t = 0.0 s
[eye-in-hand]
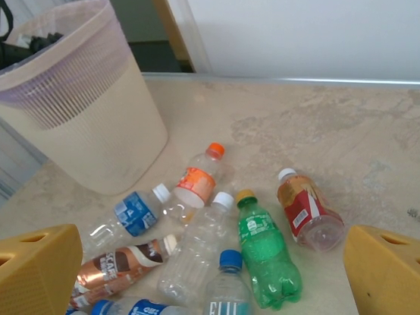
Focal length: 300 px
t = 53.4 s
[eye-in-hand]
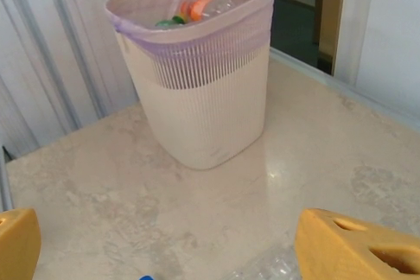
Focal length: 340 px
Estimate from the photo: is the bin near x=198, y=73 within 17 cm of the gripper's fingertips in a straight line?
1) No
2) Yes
1
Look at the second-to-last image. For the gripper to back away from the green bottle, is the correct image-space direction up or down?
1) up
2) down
1
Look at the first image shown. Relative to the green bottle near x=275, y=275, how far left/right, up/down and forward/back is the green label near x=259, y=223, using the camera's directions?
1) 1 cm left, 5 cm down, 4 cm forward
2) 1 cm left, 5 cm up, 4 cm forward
2
